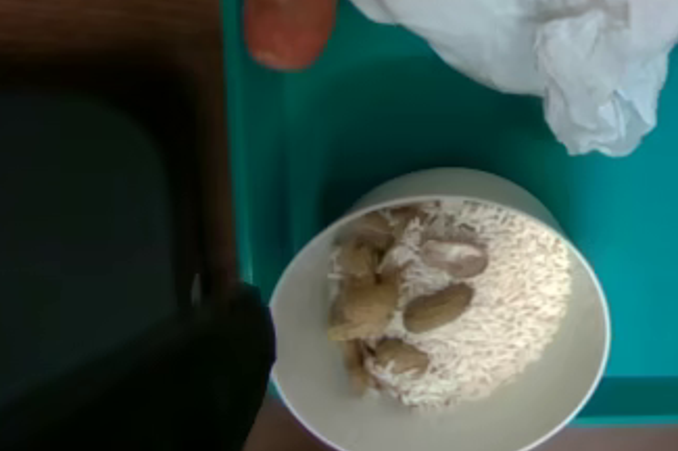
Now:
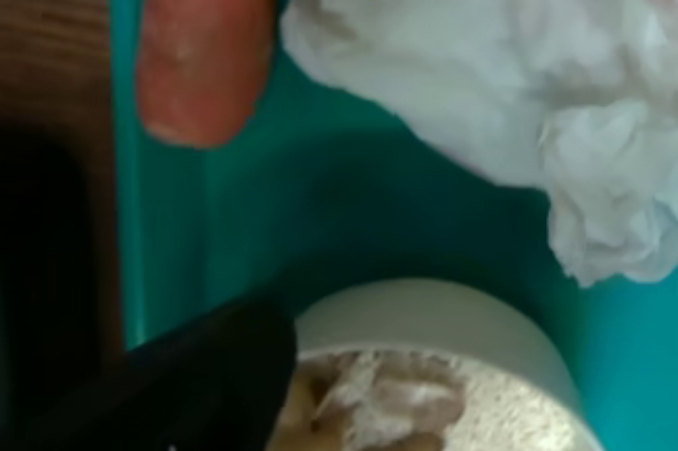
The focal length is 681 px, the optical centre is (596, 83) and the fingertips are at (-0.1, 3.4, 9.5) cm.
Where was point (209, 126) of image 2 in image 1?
[300, 51]
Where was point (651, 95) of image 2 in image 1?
[608, 7]
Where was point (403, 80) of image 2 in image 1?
[437, 12]
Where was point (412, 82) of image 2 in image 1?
[442, 13]
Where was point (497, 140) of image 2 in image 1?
[503, 56]
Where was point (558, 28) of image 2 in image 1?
out of view
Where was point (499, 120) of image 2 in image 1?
[504, 40]
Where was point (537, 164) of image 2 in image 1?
[533, 68]
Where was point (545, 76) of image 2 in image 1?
[535, 3]
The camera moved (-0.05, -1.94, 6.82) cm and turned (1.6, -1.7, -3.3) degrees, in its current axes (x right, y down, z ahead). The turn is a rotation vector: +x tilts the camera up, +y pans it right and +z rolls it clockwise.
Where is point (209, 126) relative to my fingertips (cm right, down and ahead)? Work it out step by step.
In image 1: (300, 51)
Lens distortion: small
Without the rotation = (300, 51) rotated by (-1.6, 1.7, 3.3) degrees = (326, 54)
Shift in x = 326 - 209 = 117 px
Pixels from centre = 326 - 596 = -270 px
Depth = (focal length × move right - pixels from centre × move ahead) / shift = (681 × (-0.05) - (-270) × 6.82) / 117 = (-34.05 - (-1841.4)) / 117 = 1807.35 / 117 = 15.4 cm
Right of the camera = (x - centre x) × depth / focal length = (209 - 596) × 15.4 / 681 = -8.8 cm
Down from the camera = (y - centre y) × depth / focal length = (126 - 83) × 15.4 / 681 = 1.0 cm
Offset = (right, down, depth) - fingertips = (-8.8, 1.0, 15.4) - (-0.1, 3.4, 9.5) = (-8.7, -2.4, 5.9) cm
Is that point where the fingertips would close? no
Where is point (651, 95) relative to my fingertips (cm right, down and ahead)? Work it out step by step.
In image 1: (608, 7)
Lens distortion: small
Without the rotation = (608, 7) rotated by (-1.6, 1.7, 3.3) degrees = (632, 28)
Shift in y = 28 - 95 = -67 px
Pixels from centre = 28 - 83 = -55 px
Depth = (focal length × move down - pixels from centre × move ahead) / shift = (681 × (-1.94) - (-55) × 6.82) / (-67) = (-1321.14 - (-375.1)) / (-67) = -946.04 / (-67) = 14.1 cm
Right of the camera = (x - centre x) × depth / focal length = (651 - 596) × 14.1 / 681 = 1.1 cm
Down from the camera = (y - centre y) × depth / focal length = (95 - 83) × 14.1 / 681 = 0.2 cm
Offset = (right, down, depth) - fingertips = (1.1, 0.2, 14.1) - (-0.1, 3.4, 9.5) = (1.2, -3.2, 4.6) cm
Is that point where the fingertips would close? no
